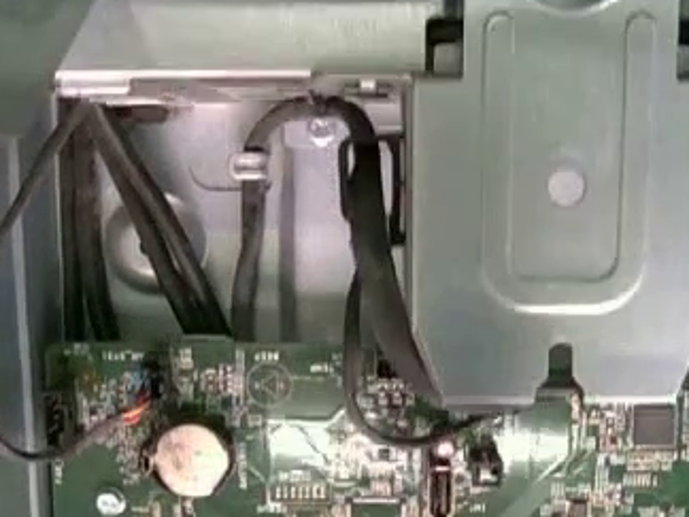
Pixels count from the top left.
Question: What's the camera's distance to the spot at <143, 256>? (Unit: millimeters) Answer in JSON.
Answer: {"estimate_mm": 234}

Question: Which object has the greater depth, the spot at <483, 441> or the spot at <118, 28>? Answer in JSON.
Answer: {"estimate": "spot at <483, 441>"}

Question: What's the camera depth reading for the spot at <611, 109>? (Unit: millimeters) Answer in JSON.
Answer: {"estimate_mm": 131}

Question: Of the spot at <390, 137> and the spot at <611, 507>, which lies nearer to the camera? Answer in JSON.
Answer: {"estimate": "spot at <390, 137>"}

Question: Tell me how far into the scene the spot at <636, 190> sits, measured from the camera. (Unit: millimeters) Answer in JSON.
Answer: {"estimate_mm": 133}

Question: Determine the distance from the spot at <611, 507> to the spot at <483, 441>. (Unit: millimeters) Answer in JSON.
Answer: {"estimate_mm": 40}

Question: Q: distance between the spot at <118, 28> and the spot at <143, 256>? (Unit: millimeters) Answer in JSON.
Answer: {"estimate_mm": 109}

